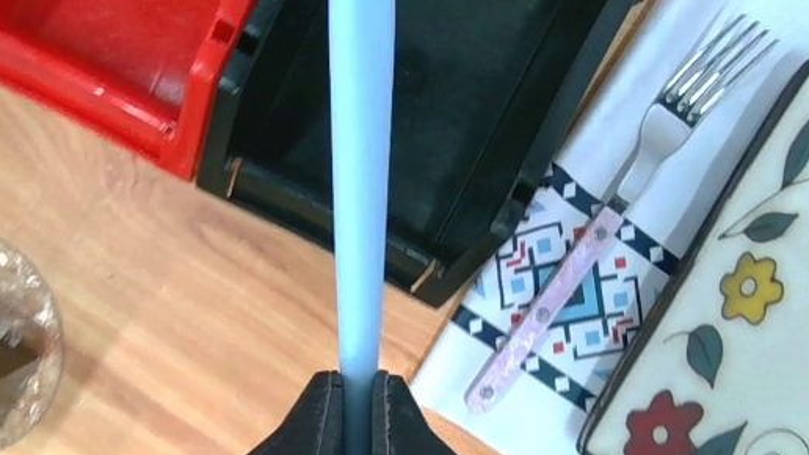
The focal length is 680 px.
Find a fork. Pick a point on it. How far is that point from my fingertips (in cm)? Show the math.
Where the fingertips would meet: at (326, 388), depth ≈ 14.9 cm
Fork: at (728, 55), depth ≈ 30.9 cm
Ahead = object depth - fingertip depth = 30.9 - 14.9 = 16.0 cm
Right of the fingertips ≈ 17.9 cm
Down from the fingertips ≈ -13.4 cm
Distance = √(ahead² + right² + down²) = √(16.0² + 17.9² + (-13.4)²) = 27.5 cm
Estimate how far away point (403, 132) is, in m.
0.315
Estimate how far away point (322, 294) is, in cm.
32.7
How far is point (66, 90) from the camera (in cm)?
27.2
